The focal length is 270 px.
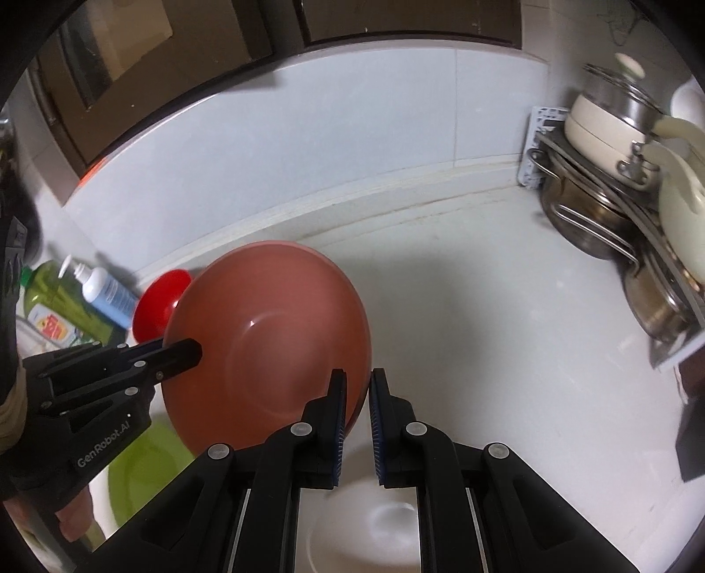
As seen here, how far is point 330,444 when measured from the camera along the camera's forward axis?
72 mm

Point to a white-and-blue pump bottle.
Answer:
[108, 293]

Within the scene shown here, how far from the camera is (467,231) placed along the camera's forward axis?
1.110ft

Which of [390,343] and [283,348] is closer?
[283,348]

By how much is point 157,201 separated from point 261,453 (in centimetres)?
34.9

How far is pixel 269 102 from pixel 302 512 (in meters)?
0.408

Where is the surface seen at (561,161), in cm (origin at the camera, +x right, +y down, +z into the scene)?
(27.5, -19.1, 24.9)

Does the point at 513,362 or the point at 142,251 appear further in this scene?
the point at 142,251

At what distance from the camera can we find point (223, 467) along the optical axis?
2.18 inches

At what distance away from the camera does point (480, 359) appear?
24.8 centimetres

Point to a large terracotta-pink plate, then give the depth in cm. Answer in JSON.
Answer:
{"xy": [269, 344], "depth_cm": 15.2}

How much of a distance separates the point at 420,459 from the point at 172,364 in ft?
0.412

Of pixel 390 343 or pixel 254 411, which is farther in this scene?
pixel 390 343

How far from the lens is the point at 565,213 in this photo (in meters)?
0.248

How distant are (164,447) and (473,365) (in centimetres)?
35.6

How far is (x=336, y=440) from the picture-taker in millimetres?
73

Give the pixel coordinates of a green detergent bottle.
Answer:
(53,300)

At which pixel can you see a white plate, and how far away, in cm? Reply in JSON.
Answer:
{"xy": [366, 529], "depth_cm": 17.7}

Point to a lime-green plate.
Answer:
[146, 467]

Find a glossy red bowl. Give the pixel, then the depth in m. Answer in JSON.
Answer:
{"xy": [161, 300], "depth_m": 0.309}

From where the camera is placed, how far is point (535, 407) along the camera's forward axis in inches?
8.25

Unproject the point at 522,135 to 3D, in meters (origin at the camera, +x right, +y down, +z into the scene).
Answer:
(0.263, -0.267, 0.309)

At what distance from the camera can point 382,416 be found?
8.0 cm
